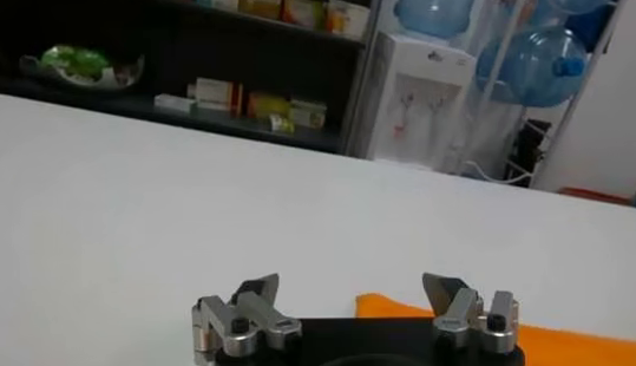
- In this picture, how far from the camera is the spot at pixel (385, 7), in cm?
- 144.6 centimeters
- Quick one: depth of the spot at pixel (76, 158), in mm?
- 352 millimeters
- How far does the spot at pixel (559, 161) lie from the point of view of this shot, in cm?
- 182.4 centimeters
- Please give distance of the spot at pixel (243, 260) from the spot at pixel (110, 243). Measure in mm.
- 88 millimeters
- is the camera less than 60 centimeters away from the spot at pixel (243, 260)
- Yep
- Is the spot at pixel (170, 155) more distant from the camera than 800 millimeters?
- Nope
